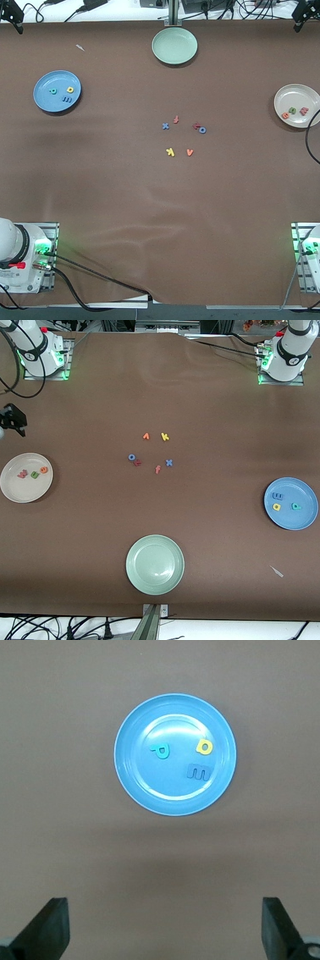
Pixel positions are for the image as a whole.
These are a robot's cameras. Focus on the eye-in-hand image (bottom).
What depth would a depth sensor at the camera report for the blue plate at pixel (167,792), in centimeters? Format: JSON -> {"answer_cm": 55.3}
aim check on the blue plate at pixel (167,792), tolerance 4.2 centimetres
Format: JSON -> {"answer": true}
